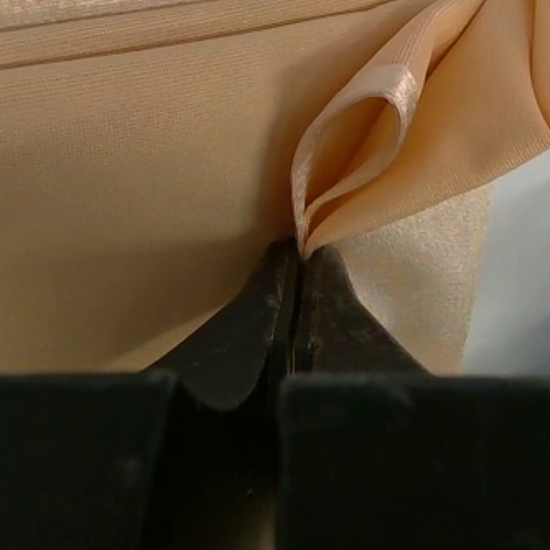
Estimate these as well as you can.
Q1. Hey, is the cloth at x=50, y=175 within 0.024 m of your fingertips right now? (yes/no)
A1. No

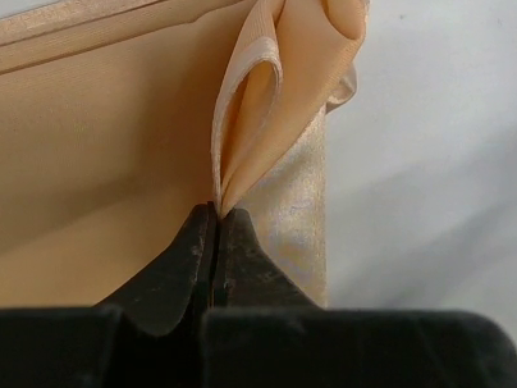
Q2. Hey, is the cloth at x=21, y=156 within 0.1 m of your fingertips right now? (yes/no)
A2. Yes

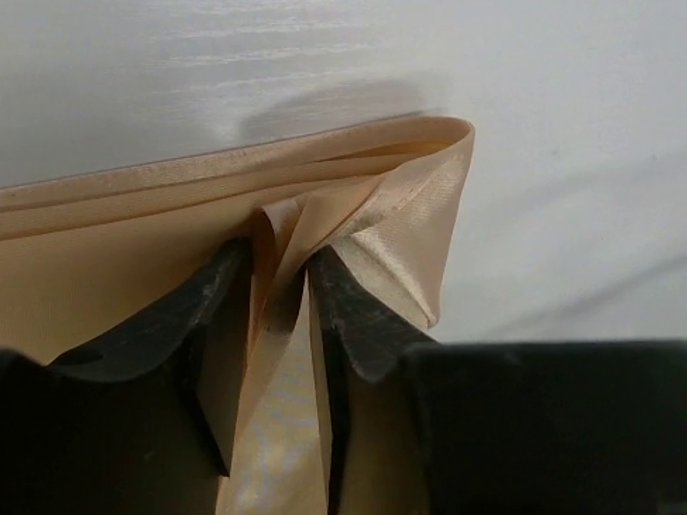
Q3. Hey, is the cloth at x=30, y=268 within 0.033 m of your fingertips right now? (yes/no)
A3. No

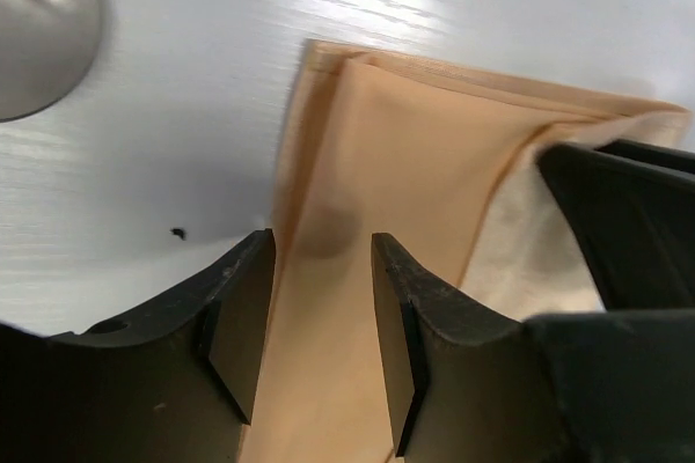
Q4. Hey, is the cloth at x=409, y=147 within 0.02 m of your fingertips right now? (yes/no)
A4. No

